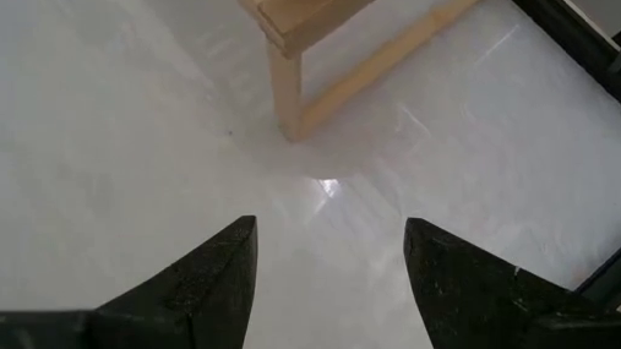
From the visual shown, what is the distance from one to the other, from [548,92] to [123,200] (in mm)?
375

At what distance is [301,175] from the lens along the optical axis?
0.32 metres

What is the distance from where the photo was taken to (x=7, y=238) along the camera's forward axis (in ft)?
1.03

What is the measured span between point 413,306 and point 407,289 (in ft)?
0.04

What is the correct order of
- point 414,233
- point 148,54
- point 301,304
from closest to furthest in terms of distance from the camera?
point 414,233
point 301,304
point 148,54

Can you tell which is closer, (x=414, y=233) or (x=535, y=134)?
(x=414, y=233)

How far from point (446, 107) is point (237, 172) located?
0.18m

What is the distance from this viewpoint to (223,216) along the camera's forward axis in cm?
31.5

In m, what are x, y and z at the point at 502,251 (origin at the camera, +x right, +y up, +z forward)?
(0.146, -0.059, 0.308)

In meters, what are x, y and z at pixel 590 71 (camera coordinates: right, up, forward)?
(0.247, 0.091, 0.353)

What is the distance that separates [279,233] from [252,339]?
80 millimetres

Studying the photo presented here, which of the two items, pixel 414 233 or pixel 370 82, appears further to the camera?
pixel 370 82

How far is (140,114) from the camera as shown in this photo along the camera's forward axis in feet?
1.14

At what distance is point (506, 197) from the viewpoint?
0.32m

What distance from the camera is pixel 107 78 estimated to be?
35.7cm

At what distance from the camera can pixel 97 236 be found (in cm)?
31.4

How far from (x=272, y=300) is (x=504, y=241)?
183 mm

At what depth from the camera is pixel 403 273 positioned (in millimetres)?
301

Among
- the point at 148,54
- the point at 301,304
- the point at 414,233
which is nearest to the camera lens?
the point at 414,233

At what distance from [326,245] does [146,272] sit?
0.466 feet

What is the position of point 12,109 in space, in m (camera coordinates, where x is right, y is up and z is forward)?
(-0.271, 0.059, 0.347)

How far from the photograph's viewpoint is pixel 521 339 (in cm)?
6.3
